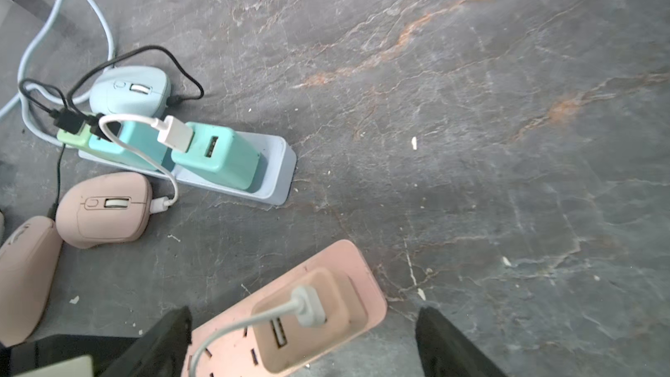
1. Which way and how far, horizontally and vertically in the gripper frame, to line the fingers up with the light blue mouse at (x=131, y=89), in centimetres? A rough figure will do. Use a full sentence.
The alignment correction needed for the light blue mouse at (x=131, y=89) in the gripper frame is 17 centimetres to the left and 3 centimetres up.
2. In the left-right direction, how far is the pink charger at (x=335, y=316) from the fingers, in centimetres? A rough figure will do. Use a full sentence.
Centering the tool tip on the pink charger at (x=335, y=316) calls for a sideways translation of 1 centimetre to the right.
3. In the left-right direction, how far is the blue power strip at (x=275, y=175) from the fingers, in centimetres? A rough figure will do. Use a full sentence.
Centering the tool tip on the blue power strip at (x=275, y=175) calls for a sideways translation of 2 centimetres to the left.
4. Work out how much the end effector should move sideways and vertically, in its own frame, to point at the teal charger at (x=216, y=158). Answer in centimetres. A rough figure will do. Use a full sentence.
To center the teal charger at (x=216, y=158) on the tool axis, the gripper moves 5 centimetres to the left and 2 centimetres up.
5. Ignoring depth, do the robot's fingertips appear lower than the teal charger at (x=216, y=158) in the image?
Yes.
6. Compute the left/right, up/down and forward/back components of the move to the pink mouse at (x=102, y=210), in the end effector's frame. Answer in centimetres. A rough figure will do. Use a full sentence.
The hand-frame displacement from the fingertips to the pink mouse at (x=102, y=210) is 17 centimetres to the left, 5 centimetres down and 13 centimetres forward.
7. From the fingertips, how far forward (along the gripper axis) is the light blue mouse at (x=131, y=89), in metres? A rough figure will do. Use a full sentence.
The gripper's remaining advance to be level with the light blue mouse at (x=131, y=89) is 0.22 metres.
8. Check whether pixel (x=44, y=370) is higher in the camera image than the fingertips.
No.
